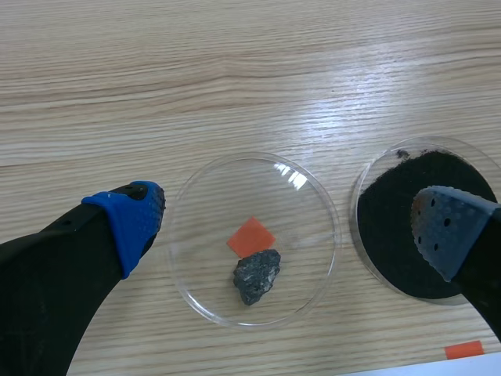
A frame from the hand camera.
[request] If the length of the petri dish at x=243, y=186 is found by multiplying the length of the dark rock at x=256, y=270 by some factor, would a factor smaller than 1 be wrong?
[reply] yes
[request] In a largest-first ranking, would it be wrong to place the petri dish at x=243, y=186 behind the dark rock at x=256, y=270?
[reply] yes
